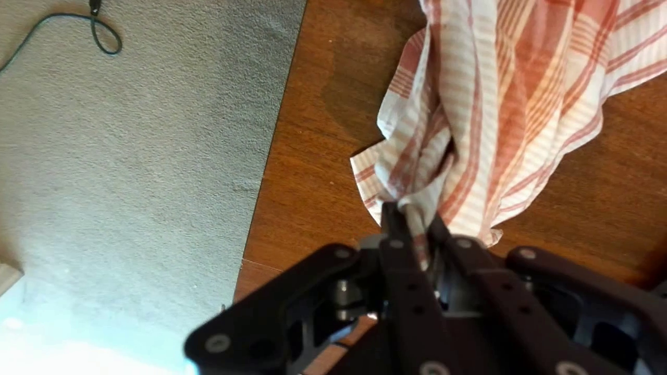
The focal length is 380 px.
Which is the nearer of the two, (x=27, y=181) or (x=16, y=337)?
(x=27, y=181)

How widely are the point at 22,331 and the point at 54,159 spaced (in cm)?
128.9

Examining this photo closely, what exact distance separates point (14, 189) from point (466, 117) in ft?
6.122

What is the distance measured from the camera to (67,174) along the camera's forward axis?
1410 mm

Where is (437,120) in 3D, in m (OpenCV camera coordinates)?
(0.043, -0.029, 0.162)

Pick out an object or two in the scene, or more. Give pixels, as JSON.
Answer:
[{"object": "towel", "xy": [526, 104]}]

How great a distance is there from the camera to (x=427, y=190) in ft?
0.507

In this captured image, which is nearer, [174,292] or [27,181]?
[27,181]

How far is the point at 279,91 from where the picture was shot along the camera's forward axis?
112.3 centimetres

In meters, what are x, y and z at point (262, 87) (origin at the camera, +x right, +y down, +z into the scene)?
(-0.215, -0.296, 1.116)

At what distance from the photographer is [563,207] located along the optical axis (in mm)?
380

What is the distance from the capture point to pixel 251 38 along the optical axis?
40.99 inches

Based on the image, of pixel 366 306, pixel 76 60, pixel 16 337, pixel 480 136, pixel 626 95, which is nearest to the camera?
pixel 366 306

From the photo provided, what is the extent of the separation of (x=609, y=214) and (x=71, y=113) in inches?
57.87

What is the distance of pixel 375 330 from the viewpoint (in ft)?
0.303

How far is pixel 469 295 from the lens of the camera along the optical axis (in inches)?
4.18

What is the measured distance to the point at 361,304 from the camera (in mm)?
124

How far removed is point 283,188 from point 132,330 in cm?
191.5
